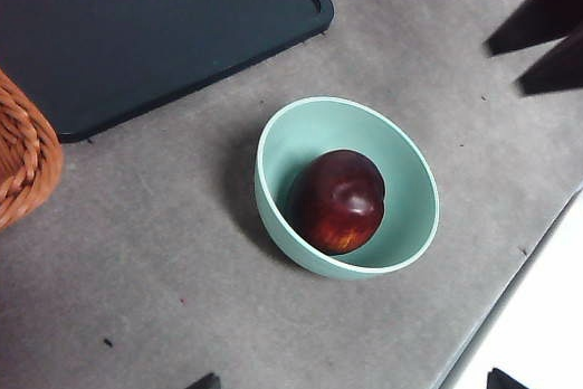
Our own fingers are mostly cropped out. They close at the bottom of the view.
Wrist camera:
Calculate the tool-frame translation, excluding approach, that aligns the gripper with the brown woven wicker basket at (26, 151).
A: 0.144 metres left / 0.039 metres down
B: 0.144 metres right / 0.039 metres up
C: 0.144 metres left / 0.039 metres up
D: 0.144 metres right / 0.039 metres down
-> C
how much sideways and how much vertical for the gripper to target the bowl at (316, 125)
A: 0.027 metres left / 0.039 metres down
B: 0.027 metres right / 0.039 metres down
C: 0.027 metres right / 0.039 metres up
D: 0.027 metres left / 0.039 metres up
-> D
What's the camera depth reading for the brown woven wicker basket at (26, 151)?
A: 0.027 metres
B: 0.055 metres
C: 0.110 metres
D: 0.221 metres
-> D
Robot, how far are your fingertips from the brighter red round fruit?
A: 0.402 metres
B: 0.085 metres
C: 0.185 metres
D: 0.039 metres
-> C
